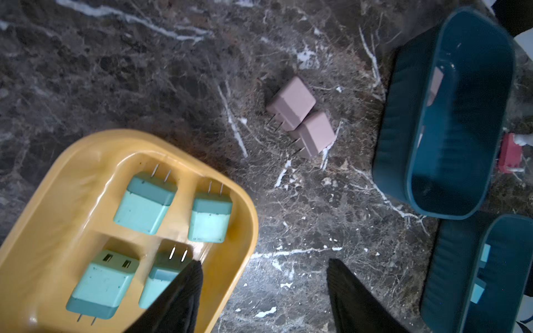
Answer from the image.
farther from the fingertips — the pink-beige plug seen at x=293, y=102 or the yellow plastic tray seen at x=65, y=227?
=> The yellow plastic tray
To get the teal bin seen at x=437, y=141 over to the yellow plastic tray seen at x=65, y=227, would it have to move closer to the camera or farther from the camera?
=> Closer
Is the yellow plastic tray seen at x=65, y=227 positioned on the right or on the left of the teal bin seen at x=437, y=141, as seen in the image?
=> Left
